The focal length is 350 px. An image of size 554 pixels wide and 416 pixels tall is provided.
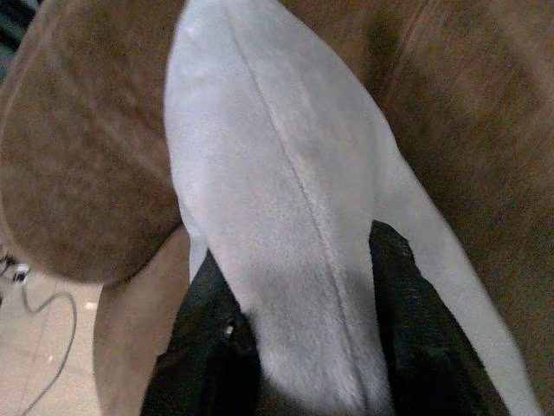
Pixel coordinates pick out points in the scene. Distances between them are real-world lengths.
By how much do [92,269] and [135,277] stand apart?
88 mm

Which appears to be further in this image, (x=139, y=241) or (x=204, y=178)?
(x=139, y=241)

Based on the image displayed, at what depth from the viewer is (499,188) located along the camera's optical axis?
18.5 centimetres

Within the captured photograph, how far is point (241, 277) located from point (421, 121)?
7.45 inches

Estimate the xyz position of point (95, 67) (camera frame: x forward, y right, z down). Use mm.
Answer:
(387, -198, -152)

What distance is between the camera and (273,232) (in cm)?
6.2

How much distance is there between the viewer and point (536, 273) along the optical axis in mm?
175

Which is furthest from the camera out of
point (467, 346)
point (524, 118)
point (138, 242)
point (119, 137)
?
point (138, 242)

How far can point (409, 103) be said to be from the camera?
0.217 metres

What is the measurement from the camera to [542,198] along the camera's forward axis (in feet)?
0.568

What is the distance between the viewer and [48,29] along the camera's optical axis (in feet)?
1.342

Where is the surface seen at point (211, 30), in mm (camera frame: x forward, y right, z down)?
(102, -19, -51)

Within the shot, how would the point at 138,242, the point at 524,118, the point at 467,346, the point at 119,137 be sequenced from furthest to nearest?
1. the point at 138,242
2. the point at 119,137
3. the point at 524,118
4. the point at 467,346

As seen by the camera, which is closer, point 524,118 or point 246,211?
point 246,211

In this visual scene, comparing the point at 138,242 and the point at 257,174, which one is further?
the point at 138,242

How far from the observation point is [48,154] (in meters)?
0.463

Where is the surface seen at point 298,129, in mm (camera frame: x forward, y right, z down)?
(70, 5, -15)

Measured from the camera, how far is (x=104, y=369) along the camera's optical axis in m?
0.600

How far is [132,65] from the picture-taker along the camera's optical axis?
364 mm

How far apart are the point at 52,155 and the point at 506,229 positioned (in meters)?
0.508

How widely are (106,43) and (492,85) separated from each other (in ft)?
1.185

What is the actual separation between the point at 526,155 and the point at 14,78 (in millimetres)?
550

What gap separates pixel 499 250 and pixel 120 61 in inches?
14.90
